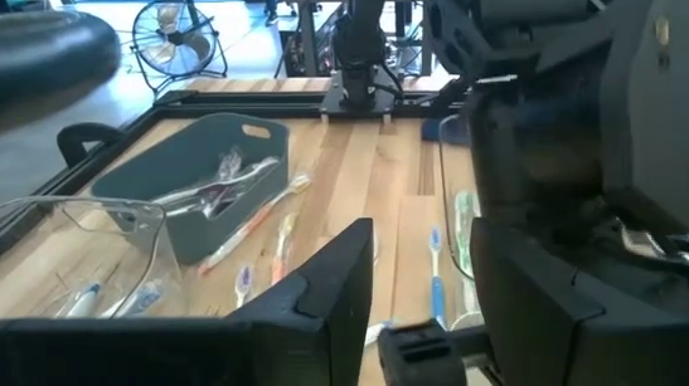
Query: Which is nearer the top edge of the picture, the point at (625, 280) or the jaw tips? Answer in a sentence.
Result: The jaw tips are closer to the top edge than the point at (625, 280).
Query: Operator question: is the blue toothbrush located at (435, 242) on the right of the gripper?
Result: yep
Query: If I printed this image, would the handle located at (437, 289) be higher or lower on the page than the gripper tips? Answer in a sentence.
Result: The handle located at (437, 289) is lower in the image.
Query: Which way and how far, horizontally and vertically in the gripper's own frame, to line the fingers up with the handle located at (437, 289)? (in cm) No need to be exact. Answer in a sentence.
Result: To center the handle located at (437, 289) on the tool axis, the gripper moves 3 cm to the right and 19 cm down.
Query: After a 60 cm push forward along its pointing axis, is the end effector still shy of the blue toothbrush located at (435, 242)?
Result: nope
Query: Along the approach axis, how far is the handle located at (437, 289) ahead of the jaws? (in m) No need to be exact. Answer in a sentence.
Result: Measured along the approach axis, the fingertips are short of the handle located at (437, 289) by 0.23 m.
